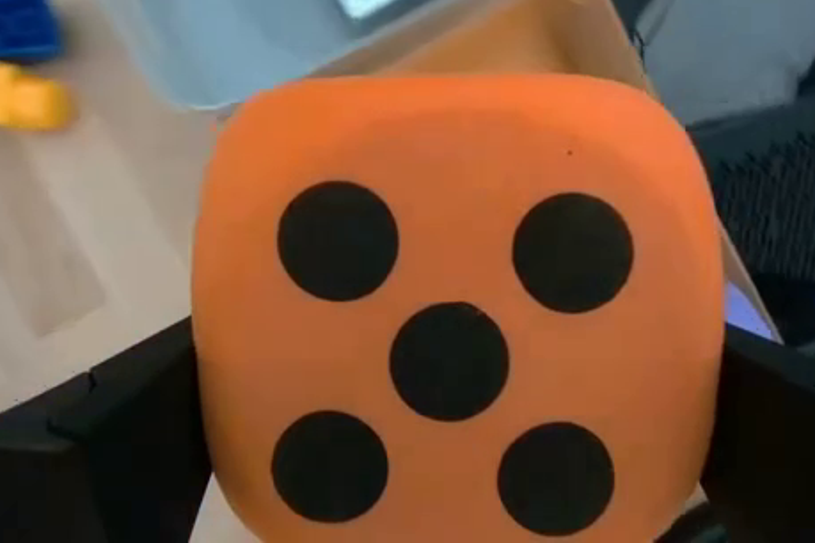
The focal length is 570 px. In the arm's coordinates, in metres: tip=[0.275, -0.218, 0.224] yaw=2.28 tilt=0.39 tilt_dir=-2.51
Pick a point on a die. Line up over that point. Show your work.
Die: at (460, 256)
Going straight down, the gripper lands at: (444, 324)
Offset right in the image ~ -0.002 m
Offset up in the image ~ 0.014 m
Image right, in the arm's axes = (cos(yaw), sin(yaw)) = (cos(2.28), sin(2.28)) = (-0.651, 0.759)
Image up, in the arm's axes = (-sin(yaw), cos(yaw)) = (-0.759, -0.651)
Move = offset right * image right + offset up * image up = -0.002 * (-0.651, 0.759) + 0.014 * (-0.759, -0.651) = (-0.009, -0.011) m
New position = tip + move = (0.275, -0.218) + (-0.009, -0.011) = (0.266, -0.229) m
Distance to move = sqrt((-0.009)**2 + (-0.011)**2) = 0.014 m
Already lined up (within 0.02 m)? 0.014 < 0.02, so yes
